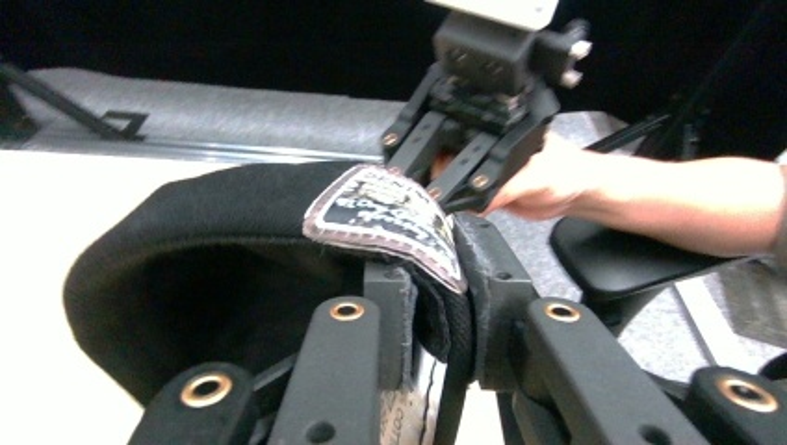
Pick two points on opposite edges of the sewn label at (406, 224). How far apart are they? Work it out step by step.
Real size ≈ 3.2 cm
Opposite edges: (321, 193), (453, 242)
Size in pixels = √((453 − 321)² + (242 − 193)²) = 141 px
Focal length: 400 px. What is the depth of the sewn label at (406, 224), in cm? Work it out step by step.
Depth = focal length × real size / size in pixels = 400 × 3.2 / 141 = 9.1 cm
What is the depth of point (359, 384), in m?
0.06
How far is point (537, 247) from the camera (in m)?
1.26
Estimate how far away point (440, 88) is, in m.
0.21
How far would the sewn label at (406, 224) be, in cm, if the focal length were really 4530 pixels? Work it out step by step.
Depth = focal length × real size / size in pixels = 4530 × 3.2 / 141 = 102.8 cm
